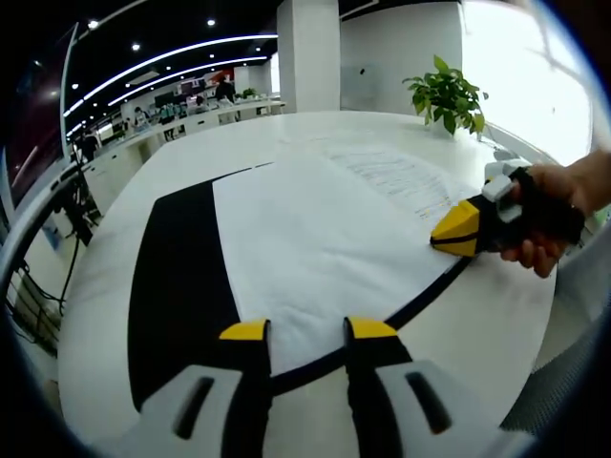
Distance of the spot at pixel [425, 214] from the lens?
Estimated at 19.8 cm.
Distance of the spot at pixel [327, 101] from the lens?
Estimated at 255.9 cm.
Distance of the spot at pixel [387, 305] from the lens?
Estimated at 12.7 cm.
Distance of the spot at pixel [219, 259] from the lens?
Estimated at 17.1 cm.
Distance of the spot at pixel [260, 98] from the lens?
Estimated at 402.9 cm.
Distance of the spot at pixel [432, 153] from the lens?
Estimated at 42.4 cm.
